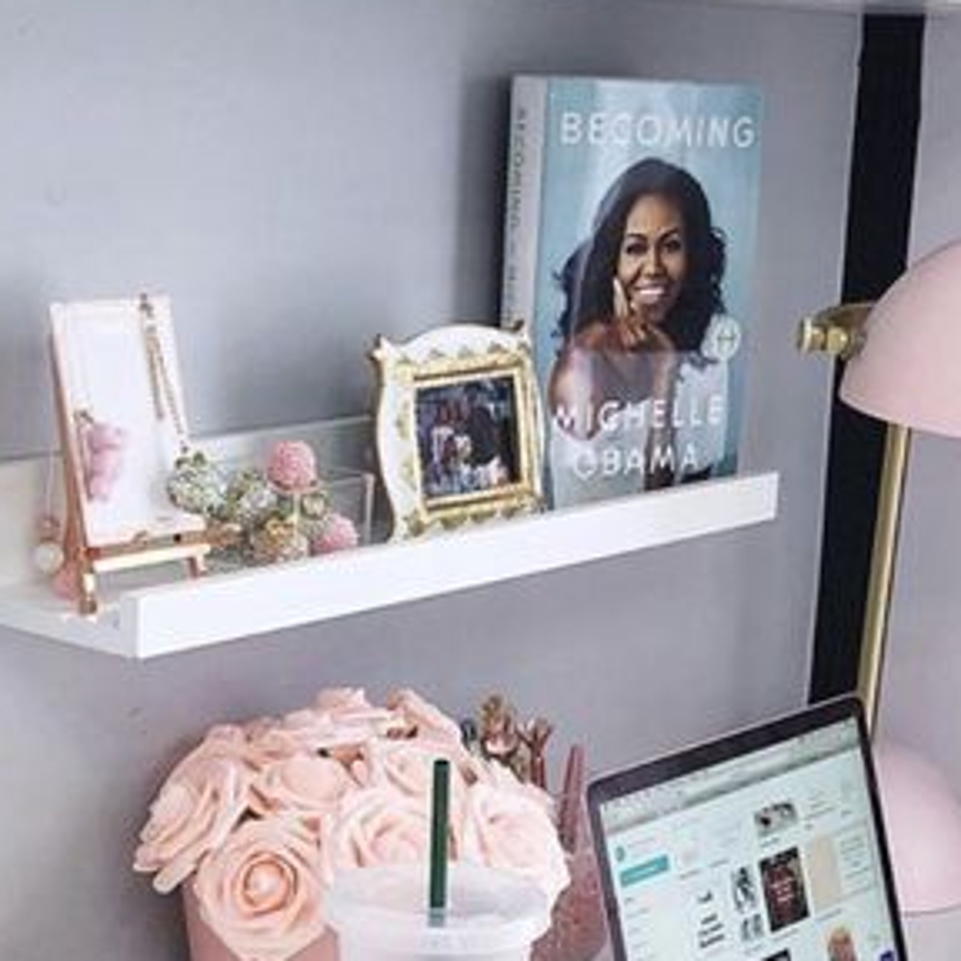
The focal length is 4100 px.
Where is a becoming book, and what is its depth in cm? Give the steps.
Position in the image: (632, 275)
Endpoints: (628, 78), (638, 492)
Size in the image = √((638 - 628)² + (492 - 78)²) = 414 px
Real size ≈ 21.0 cm
Depth = focal length × real size / size in the image = 4100 × 21.0 / 414 = 208.0 cm
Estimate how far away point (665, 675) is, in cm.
229.1
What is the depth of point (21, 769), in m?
1.869
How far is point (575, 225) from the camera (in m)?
2.053
